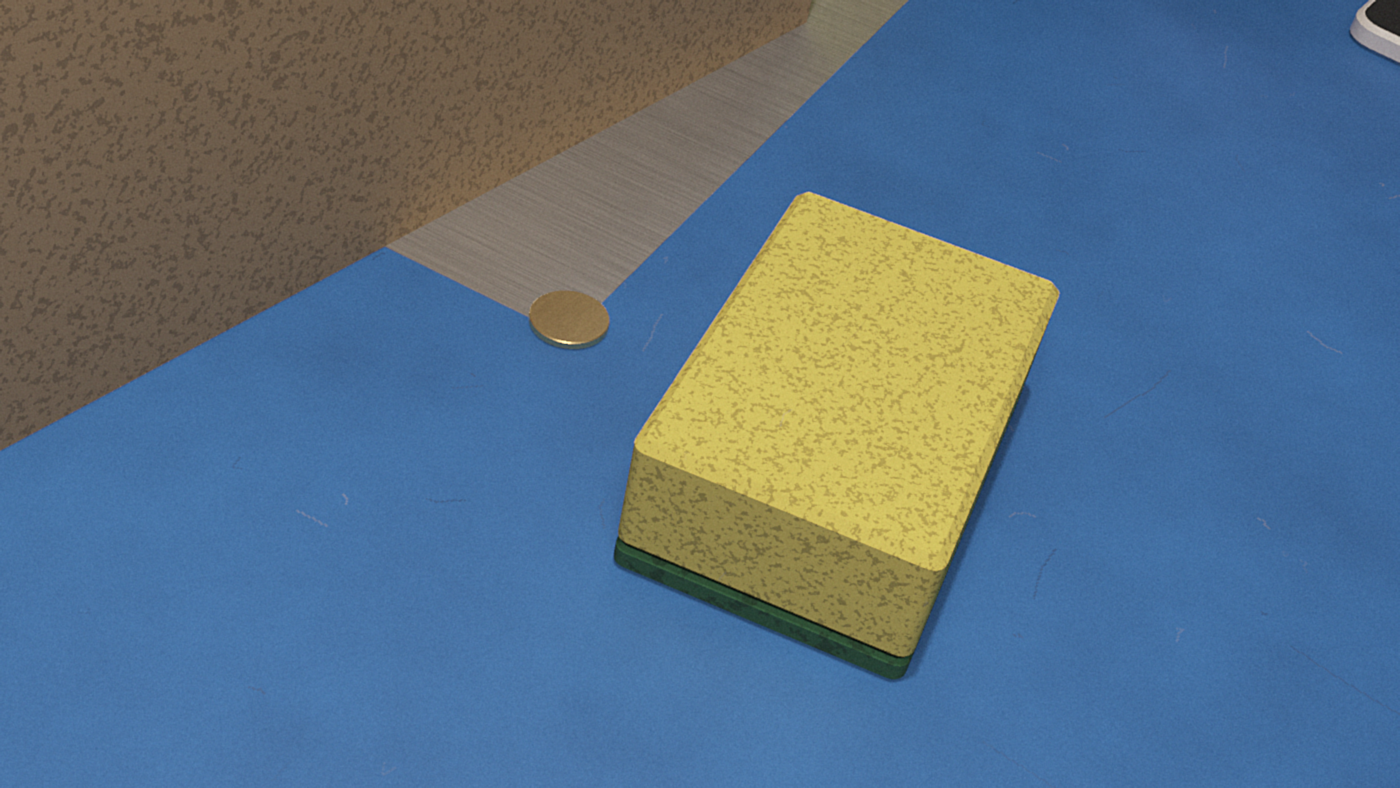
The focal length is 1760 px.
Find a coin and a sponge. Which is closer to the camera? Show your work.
Coin: pixel (569, 319), depth ≈ 39.4 cm
Sponge: pixel (834, 432), depth ≈ 33.3 cm
Compare the depths: 33.3 < 39.4
Closer: sponge
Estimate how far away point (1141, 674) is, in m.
0.35
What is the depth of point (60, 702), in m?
0.30
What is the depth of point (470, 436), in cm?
36.6
